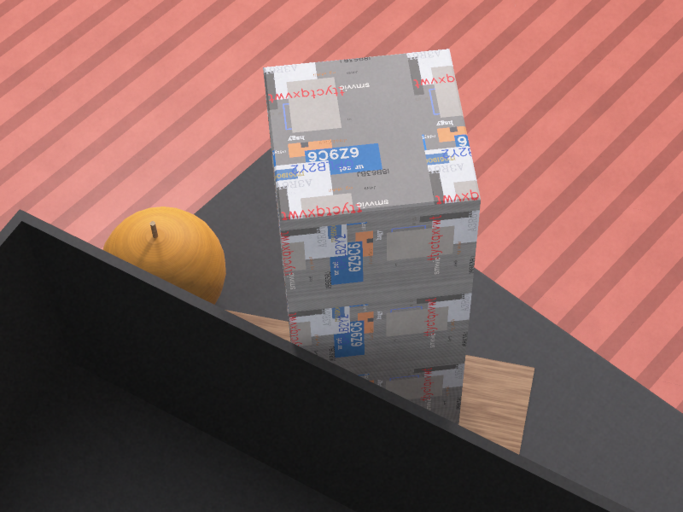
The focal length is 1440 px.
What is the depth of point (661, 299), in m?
1.601
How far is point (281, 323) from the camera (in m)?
0.700
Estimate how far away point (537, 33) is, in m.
1.830
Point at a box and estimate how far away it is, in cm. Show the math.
Pixel: (377, 218)
Opposite edges: (282, 253), (477, 233)
Size in pixels = sqrt((477 - 282)^2 + (253 - 233)^2) = 196 px
Actual size: about 6.9 cm
Depth = focal length * actual size / size in pixels = 1440 * 6.9 / 196 = 50.7 cm
